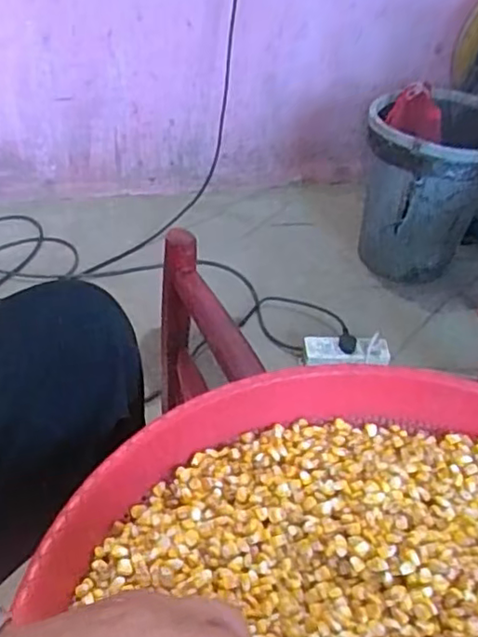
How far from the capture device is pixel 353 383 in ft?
1.66

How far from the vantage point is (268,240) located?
139.3 centimetres

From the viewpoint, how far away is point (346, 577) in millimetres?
400

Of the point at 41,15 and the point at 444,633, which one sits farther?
the point at 41,15

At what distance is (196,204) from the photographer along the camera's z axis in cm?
144.1

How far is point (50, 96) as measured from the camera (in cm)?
130.9

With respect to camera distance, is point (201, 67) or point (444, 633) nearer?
point (444, 633)

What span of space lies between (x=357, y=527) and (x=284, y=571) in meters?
0.06

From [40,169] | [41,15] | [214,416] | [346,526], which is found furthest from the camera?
[40,169]

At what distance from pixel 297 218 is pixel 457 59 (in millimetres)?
475

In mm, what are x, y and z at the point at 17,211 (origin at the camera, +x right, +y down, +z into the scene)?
(-491, -235, 1363)

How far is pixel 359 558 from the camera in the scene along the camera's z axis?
40.4cm

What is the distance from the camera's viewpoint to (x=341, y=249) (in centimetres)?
135.2

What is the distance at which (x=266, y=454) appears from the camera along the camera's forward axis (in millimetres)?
478

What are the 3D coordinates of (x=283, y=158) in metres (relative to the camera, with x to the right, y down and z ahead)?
(0.106, -0.387, 1.545)

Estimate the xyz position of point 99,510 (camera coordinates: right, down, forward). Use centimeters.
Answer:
(-9.5, 13.0, 40.2)

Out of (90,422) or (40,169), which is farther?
(40,169)

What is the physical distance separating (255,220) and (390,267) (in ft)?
1.08

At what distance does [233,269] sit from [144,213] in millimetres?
266

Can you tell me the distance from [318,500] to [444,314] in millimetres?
882

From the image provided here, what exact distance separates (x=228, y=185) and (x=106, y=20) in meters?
0.44

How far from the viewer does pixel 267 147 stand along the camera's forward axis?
152.1 cm

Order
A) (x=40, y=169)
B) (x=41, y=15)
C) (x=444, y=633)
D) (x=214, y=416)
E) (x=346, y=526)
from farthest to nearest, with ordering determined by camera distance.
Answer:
(x=40, y=169), (x=41, y=15), (x=214, y=416), (x=346, y=526), (x=444, y=633)
